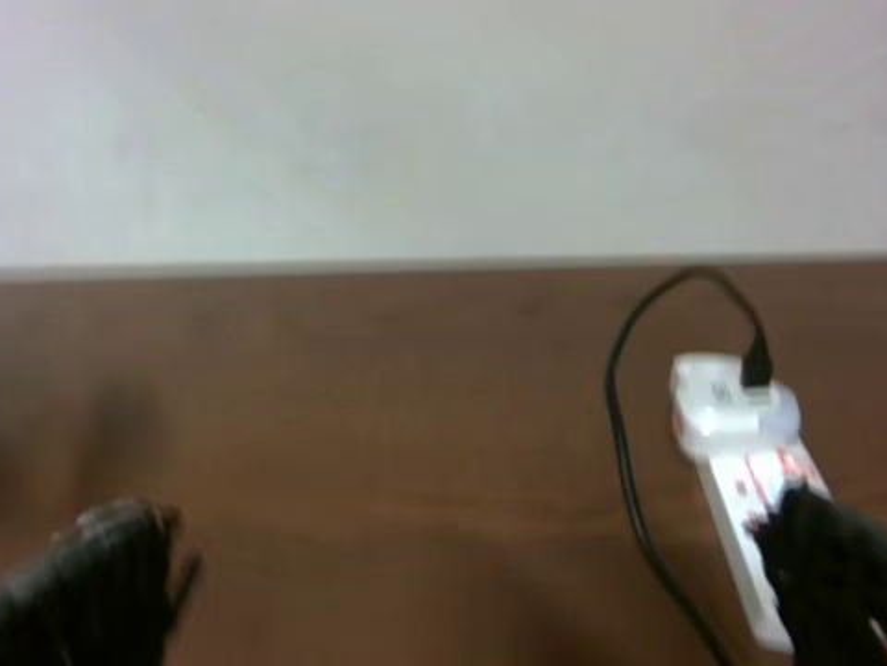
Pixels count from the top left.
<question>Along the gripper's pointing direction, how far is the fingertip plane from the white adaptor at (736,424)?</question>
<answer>Approx. 0.228 m.</answer>
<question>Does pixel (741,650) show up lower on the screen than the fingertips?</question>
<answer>Yes.</answer>
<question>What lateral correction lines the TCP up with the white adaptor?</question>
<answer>Right by 0.166 m.</answer>
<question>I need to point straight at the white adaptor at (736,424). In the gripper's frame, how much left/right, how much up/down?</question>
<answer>Right by 0.166 m, down by 0.126 m.</answer>
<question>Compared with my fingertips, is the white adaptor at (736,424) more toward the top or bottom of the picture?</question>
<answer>Top.</answer>
